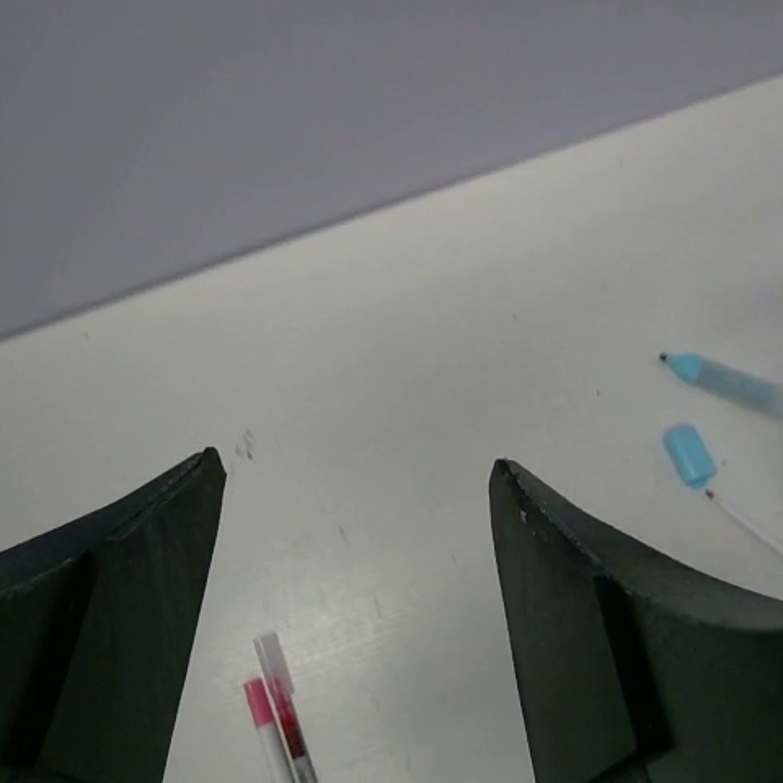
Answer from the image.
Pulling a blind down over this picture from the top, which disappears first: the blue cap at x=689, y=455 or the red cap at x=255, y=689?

the blue cap

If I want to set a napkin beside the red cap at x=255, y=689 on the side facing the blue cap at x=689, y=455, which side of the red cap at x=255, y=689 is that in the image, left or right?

right

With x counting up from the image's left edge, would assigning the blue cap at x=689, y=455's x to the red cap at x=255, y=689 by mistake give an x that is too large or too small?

too large

